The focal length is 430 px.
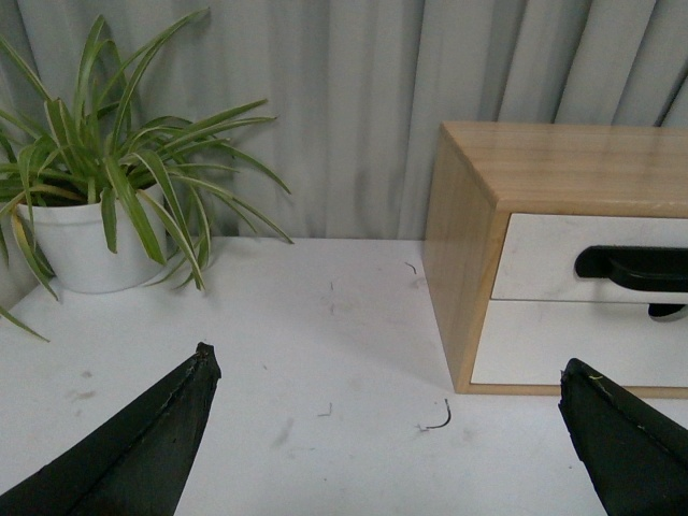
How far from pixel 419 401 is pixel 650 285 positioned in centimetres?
22.2

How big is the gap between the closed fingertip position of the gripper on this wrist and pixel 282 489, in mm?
294

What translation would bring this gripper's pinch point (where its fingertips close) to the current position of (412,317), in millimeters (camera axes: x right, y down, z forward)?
(76, 45, 436)

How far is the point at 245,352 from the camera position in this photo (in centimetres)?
47.7

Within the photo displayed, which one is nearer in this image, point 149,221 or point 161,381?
point 161,381

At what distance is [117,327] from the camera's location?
19.83 inches

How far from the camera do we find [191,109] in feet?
1.966

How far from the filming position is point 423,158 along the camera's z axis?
24.14 inches

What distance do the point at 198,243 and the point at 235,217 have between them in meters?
0.099

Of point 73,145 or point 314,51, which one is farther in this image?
point 314,51

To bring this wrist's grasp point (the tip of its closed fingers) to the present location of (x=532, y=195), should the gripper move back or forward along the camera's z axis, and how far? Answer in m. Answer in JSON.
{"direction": "forward", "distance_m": 0.225}

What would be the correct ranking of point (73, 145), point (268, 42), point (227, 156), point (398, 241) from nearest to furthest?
point (73, 145), point (268, 42), point (227, 156), point (398, 241)

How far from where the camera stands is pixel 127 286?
0.564 metres

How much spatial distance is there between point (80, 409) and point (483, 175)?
0.426 meters

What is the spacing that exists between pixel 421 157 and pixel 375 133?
0.074 m

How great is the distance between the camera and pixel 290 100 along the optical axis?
1.934ft

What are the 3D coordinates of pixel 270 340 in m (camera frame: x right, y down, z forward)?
(-0.085, 0.087, 0.494)

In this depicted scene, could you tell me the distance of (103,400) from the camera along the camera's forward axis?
41.2 cm

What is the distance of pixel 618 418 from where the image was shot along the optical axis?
8.1cm

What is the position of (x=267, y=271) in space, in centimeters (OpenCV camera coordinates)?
(-11.1, 1.0, 61.9)

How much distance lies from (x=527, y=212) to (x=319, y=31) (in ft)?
1.253

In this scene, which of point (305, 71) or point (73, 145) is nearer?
point (73, 145)

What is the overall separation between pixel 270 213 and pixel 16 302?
0.358 metres

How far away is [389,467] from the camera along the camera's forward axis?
36.1 cm

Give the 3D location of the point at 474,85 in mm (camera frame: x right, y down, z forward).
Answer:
(170, -233, 556)

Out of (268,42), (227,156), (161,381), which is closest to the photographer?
(161,381)

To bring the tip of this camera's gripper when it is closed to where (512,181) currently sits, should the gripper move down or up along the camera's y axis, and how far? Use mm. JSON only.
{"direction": "up", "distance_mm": 90}
